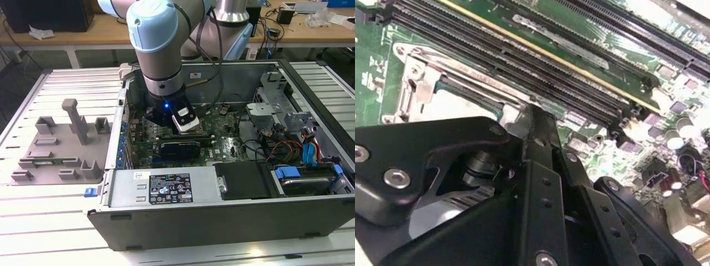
<question>What distance separates pixel [608, 9] from the camera? Answer in centimeters.</question>
<answer>It's about 12.9 cm away.</answer>
<question>What distance separates the socket located at [425, 83] from the camera? Answer in centimeters.</question>
<answer>It's about 16.8 cm away.</answer>
<question>What distance separates pixel [376, 160] from the camera? Answer in centimeters.</question>
<answer>It's about 7.1 cm away.</answer>
<question>What distance separates pixel [631, 91] from the camera? Answer in centimeters.</question>
<answer>It's about 12.8 cm away.</answer>
<question>What distance separates pixel [543, 98] from the camera? Answer in centimeters.</question>
<answer>It's about 16.9 cm away.</answer>
<question>What distance separates pixel [634, 105] from the camera? Answer in centimeters.</question>
<answer>It's about 15.1 cm away.</answer>
